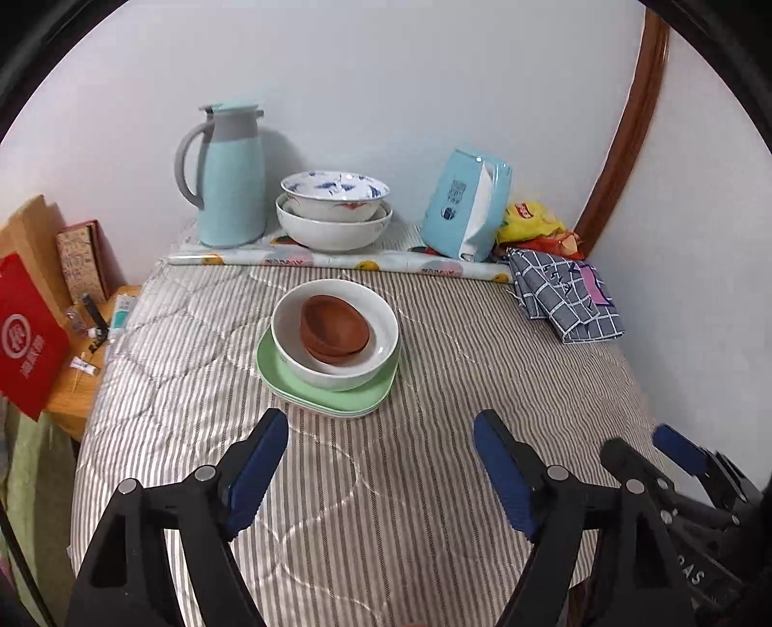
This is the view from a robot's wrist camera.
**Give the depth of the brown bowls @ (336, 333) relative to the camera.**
29.6 centimeters.

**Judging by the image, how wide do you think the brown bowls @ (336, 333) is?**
About 7.2 centimeters.

